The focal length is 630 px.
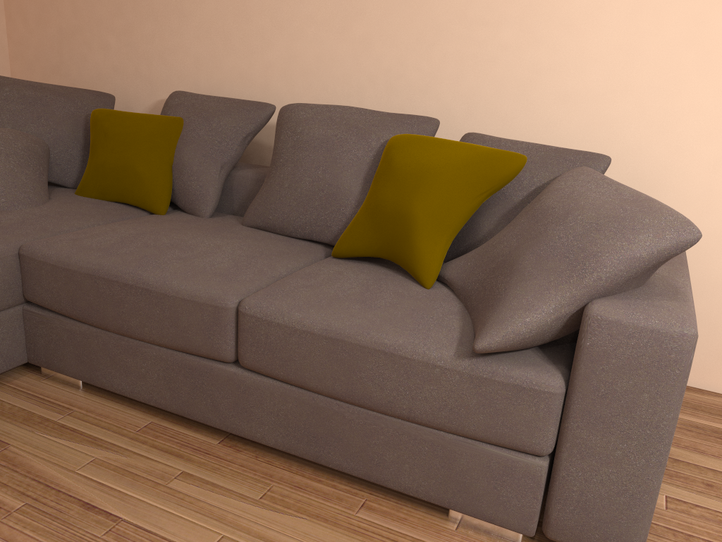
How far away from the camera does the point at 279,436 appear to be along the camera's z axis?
6.73 ft

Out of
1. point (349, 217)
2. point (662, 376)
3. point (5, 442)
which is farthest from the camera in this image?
point (349, 217)

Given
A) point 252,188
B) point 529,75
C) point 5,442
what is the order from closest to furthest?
point 5,442
point 529,75
point 252,188

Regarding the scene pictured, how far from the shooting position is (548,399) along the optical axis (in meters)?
1.63

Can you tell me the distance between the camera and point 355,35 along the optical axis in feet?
10.2

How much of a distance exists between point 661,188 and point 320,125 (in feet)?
4.91

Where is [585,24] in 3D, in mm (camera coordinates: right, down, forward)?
(959, -1052, 2669)

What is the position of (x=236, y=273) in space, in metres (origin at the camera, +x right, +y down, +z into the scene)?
(-0.44, 0.01, 2.19)

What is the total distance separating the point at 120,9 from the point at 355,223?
7.57 ft

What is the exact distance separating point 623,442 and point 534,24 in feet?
6.31

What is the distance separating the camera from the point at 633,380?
1.53m

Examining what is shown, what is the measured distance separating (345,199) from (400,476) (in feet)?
3.70

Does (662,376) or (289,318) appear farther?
(289,318)

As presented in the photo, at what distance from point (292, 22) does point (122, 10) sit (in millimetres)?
1152

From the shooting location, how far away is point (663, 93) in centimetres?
261

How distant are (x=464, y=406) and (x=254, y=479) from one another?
75cm

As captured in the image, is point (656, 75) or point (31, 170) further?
point (31, 170)

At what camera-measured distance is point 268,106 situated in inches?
120

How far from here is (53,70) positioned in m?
4.01

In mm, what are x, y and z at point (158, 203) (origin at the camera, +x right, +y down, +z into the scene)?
(-955, -318, 2956)

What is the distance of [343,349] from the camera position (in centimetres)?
185

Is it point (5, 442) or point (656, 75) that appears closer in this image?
point (5, 442)

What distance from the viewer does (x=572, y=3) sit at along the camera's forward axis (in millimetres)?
2670
